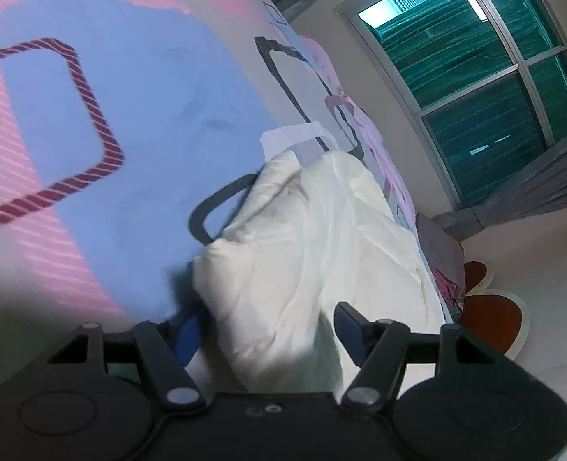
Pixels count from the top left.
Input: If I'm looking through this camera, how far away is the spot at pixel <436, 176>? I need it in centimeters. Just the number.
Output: 191.6
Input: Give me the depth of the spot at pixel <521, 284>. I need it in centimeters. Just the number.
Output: 157.3
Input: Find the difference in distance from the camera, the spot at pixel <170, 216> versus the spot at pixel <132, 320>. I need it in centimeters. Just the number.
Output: 4.3
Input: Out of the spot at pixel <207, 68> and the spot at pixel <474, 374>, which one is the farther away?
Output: spot at pixel <207, 68>
